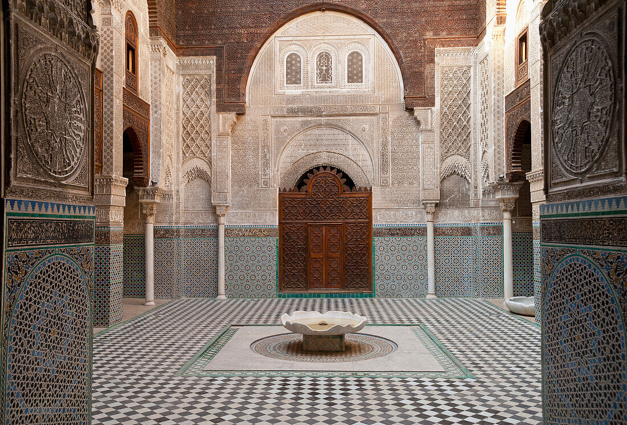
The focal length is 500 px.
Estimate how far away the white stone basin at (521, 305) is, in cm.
668.4
